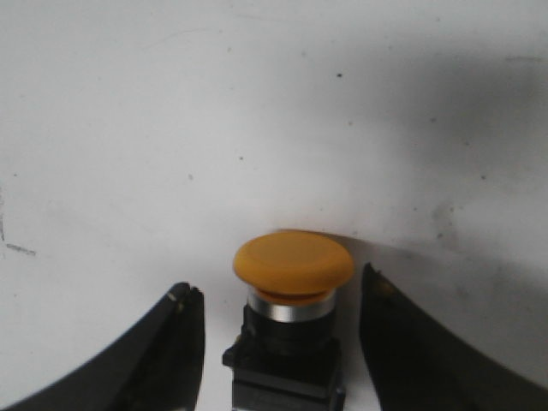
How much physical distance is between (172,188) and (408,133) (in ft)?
0.292

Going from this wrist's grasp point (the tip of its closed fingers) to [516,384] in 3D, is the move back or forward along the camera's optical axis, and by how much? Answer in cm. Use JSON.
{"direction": "back", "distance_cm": 5.1}

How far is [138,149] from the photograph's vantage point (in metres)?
0.165

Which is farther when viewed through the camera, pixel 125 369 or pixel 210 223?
pixel 210 223

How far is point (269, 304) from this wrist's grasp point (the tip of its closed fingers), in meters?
0.011

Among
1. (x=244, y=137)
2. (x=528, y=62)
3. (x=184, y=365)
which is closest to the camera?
(x=184, y=365)

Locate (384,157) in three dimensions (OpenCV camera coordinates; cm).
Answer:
(3.7, -1.2, 13.9)

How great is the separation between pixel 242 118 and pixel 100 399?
0.342ft

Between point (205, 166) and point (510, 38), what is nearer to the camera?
point (510, 38)

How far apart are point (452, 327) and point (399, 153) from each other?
0.202 ft

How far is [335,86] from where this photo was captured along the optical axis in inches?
5.45

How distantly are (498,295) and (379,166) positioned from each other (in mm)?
56

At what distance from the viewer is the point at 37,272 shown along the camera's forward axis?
19.3 centimetres

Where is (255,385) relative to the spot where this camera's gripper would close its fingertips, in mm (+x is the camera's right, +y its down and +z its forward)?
(-8, 30, 21)

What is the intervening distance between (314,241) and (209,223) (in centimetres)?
4.4

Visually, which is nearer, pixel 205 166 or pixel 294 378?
pixel 294 378

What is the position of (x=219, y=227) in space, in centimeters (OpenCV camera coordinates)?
(-2.0, 1.2, 16.1)

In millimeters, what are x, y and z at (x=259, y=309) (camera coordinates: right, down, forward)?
(-4, 35, 130)

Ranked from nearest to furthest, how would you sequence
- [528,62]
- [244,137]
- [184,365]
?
[184,365], [528,62], [244,137]

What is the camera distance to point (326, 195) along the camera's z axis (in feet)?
0.481

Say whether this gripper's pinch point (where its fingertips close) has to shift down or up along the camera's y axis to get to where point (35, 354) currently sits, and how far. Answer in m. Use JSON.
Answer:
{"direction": "down", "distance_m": 0.044}

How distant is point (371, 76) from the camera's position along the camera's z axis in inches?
5.30

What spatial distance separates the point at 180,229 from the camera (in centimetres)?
16.7

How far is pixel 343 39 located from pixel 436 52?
0.093ft

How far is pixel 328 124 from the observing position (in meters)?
0.142

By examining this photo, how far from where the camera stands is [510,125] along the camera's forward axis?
12.6 centimetres

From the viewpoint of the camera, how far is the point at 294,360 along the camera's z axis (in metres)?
0.135
